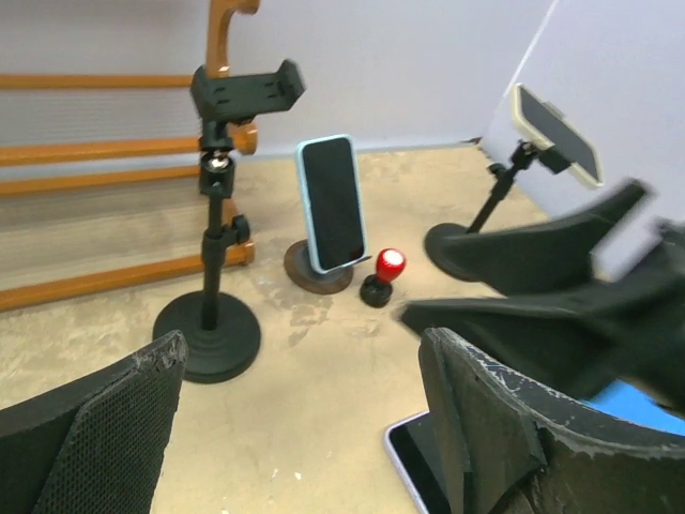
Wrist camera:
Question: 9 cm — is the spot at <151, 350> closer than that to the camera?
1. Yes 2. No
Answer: 2. No

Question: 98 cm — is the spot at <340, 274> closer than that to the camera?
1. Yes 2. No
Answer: 1. Yes

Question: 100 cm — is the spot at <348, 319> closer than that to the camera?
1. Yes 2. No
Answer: 1. Yes

